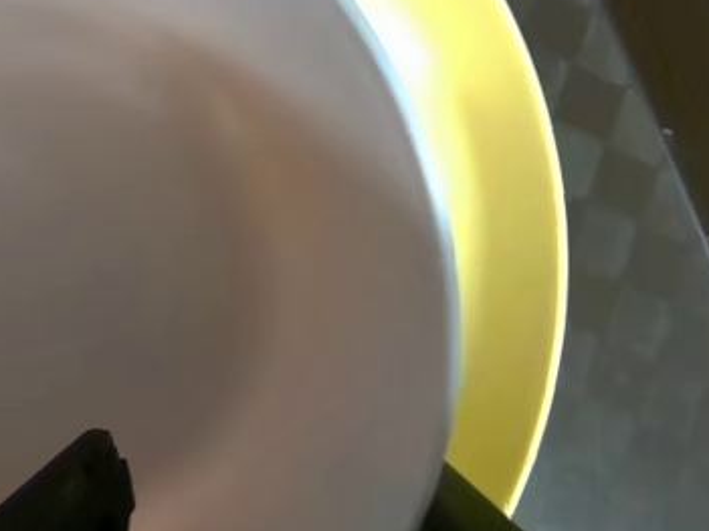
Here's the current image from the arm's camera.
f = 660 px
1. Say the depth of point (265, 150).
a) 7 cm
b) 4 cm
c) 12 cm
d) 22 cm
c
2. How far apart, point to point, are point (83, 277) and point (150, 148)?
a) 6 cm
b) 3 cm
b
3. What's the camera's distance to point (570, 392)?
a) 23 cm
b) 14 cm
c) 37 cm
b
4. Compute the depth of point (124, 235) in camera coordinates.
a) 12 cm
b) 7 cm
a
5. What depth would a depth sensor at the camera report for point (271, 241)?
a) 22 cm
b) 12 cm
b
